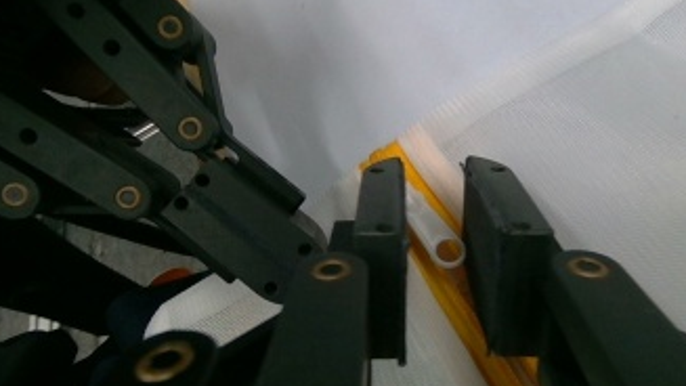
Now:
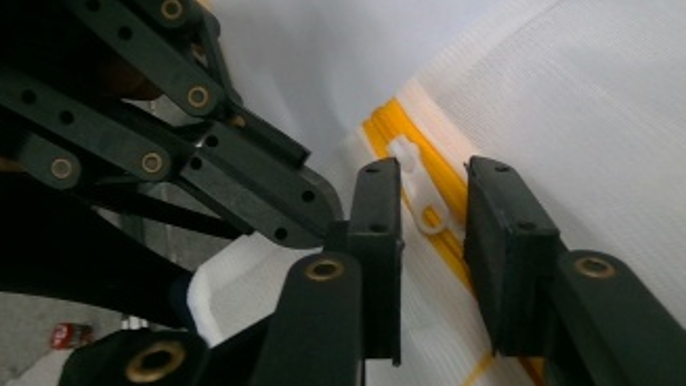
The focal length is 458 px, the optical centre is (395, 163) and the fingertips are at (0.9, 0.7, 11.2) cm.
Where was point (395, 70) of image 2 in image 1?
[397, 112]
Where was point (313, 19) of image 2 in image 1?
[307, 40]
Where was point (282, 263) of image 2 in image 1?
[252, 309]
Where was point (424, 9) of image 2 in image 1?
[431, 50]
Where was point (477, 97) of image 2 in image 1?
[485, 148]
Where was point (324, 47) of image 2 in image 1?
[317, 72]
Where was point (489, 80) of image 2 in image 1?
[499, 134]
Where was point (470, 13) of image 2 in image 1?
[480, 63]
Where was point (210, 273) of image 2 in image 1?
[173, 312]
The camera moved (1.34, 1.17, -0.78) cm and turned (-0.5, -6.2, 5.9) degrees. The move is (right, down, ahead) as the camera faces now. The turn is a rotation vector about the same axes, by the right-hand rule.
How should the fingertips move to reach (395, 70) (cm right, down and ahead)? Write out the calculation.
In image 1: (397, 112)
Lens distortion: small
With the camera's turn undone = (397, 112) rotated by (0.5, 6.2, -5.9) degrees = (441, 105)
Parallax in x = 441 - 395 = 46 px
Pixels from centre = 441 - 395 = 46 px
Depth = (focal length · move right - pixels from centre · move ahead) / parallax = (458 · 1.34 - 46 · (-0.78)) / 46 = (613.72 - (-35.88)) / 46 = 649.6 / 46 = 14.1 cm
Right of the camera = (x - centre x) · depth / focal length = (395 - 395) · 14.1 / 458 = 0.0 cm
Down from the camera = (y - centre y) · depth / focal length = (70 - 163) · 14.1 / 458 = -2.9 cm
Offset = (right, down, depth) - fingertips = (0.0, -2.9, 14.1) - (0.9, 0.7, 11.2) = (-0.9, -3.6, 2.9) cm
Between the fingers? no
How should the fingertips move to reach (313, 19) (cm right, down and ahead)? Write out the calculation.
In image 1: (307, 40)
Lens distortion: small
With the camera's turn undone = (307, 40) rotated by (0.5, 6.2, -5.9) degrees = (345, 45)
Parallax in x = 345 - 313 = 32 px
Pixels from centre = 345 - 395 = -50 px
Depth = (focal length · move right - pixels from centre · move ahead) / parallax = (458 · 1.34 - (-50) · (-0.78)) / 32 = (613.72 - 39) / 32 = 574.72 / 32 = 18.0 cm
Right of the camera = (x - centre x) · depth / focal length = (313 - 395) · 18.0 / 458 = -3.2 cm
Down from the camera = (y - centre y) · depth / focal length = (19 - 163) · 18.0 / 458 = -5.7 cm
Offset = (right, down, depth) - fingertips = (-3.2, -5.7, 18.0) - (0.9, 0.7, 11.2) = (-4.1, -6.4, 6.8) cm
Between the fingers? no
